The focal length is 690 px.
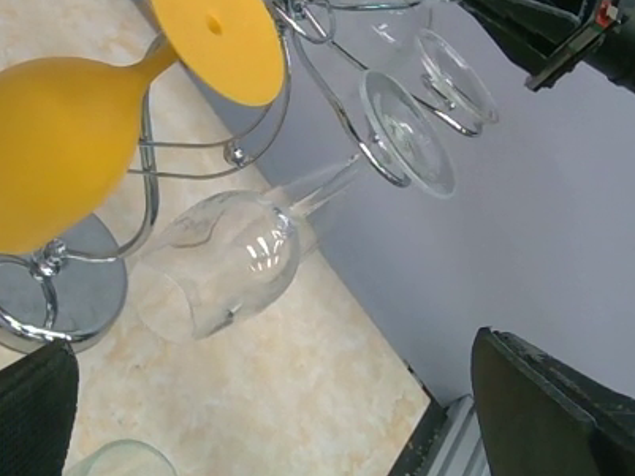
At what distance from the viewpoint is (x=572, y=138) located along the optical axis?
724mm

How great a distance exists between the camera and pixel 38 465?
4.65 inches

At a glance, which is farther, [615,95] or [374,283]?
[374,283]

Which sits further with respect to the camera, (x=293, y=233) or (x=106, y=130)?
(x=293, y=233)

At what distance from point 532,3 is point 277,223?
201mm

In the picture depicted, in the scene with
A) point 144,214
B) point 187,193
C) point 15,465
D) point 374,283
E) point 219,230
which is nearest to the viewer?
point 15,465

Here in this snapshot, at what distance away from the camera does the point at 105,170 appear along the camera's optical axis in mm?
303

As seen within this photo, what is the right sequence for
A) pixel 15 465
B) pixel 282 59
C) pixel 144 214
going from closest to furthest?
pixel 15 465
pixel 282 59
pixel 144 214

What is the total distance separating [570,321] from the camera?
791 millimetres

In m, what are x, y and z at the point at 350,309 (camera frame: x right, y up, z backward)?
(0.038, -0.085, -0.811)

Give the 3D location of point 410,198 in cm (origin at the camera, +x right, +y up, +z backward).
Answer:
(10.9, 4.6, -82.2)

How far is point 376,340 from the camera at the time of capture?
81.2 centimetres

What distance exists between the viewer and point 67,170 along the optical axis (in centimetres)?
29.6

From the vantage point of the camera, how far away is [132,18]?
80.1 cm

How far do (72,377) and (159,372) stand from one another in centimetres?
45.0

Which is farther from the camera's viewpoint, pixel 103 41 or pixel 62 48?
pixel 103 41

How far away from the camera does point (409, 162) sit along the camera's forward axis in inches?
12.06

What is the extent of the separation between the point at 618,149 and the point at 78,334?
550 millimetres

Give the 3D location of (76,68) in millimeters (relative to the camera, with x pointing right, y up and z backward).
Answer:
(-106, 75, -298)

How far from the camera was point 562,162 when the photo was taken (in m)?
0.737

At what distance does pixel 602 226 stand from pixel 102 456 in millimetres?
571

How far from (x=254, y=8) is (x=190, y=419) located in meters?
0.387

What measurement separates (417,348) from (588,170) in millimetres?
305
